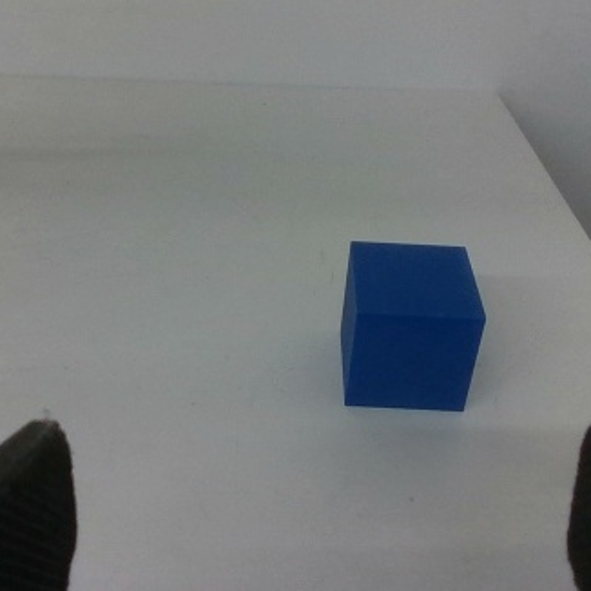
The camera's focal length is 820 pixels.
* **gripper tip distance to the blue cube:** 19.1 cm
